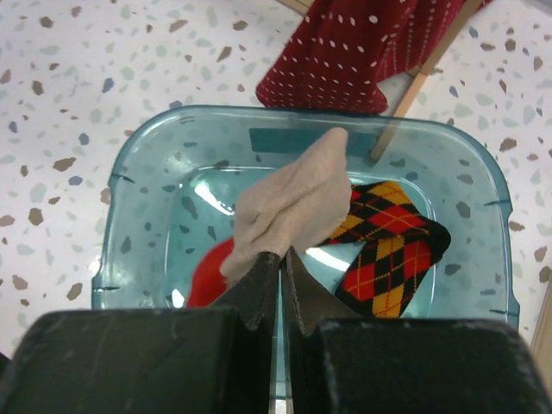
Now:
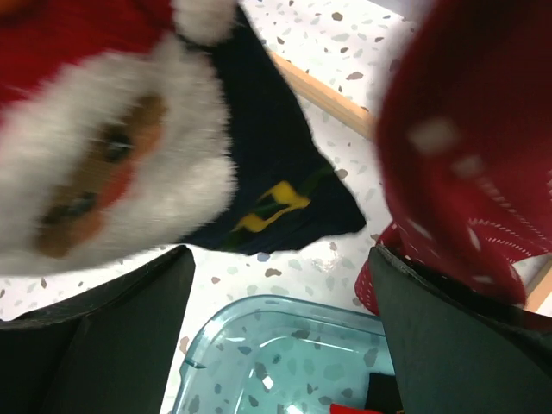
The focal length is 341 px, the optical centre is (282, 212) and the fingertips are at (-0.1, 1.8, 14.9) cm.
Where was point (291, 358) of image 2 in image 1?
[214, 186]
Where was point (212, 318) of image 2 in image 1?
[137, 132]
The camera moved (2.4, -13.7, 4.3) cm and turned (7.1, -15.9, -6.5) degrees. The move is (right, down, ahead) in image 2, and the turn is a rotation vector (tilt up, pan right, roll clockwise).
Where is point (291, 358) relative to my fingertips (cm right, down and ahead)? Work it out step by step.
Same point in image 1: (214, 186)
Lens distortion: small
With the camera's turn undone = (214, 186) rotated by (-7.1, 15.9, 6.5) degrees = (310, 227)
Disparity in y = 227 - 358 = -131 px
Pixels from centre = 227 - 212 = 15 px
Depth = (focal length * move down - pixels from centre * move ahead) / disparity = (341 * (-13.7) - 15 * 4.3) / (-131) = (-4671.7 - 64.5) / (-131) = -4736.2 / (-131) = 36.2 cm
Right of the camera ≈ 0.9 cm
Down from the camera ≈ 15.6 cm
Offset = (right, down, depth) - fingertips = (0.9, 15.6, 36.2) - (-0.1, 1.8, 14.9) = (1.0, 13.8, 21.3) cm
Would the fingertips close on that exact spot? no
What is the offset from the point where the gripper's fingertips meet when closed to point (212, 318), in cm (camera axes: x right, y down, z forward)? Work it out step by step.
Same point in image 1: (137, 132)
Lens distortion: small
With the camera's turn undone = (137, 132) rotated by (-7.1, 15.9, 6.5) degrees = (248, 170)
Disparity in y = 170 - 318 = -148 px
Pixels from centre = 170 - 212 = -42 px
Depth = (focal length * move down - pixels from centre * move ahead) / disparity = (341 * (-13.7) - (-42) * 4.3) / (-148) = (-4671.7 - (-180.6)) / (-148) = -4491.1 / (-148) = 30.3 cm
Right of the camera = (x - centre x) * depth / focal length = (212 - 282) * 30.3 / 341 = -6.2 cm
Down from the camera = (y - centre y) * depth / focal length = (318 - 212) * 30.3 / 341 = 9.4 cm
Offset = (right, down, depth) - fingertips = (-6.2, 9.4, 30.3) - (-0.1, 1.8, 14.9) = (-6.1, 7.6, 15.4) cm
Would the fingertips close on that exact spot? no
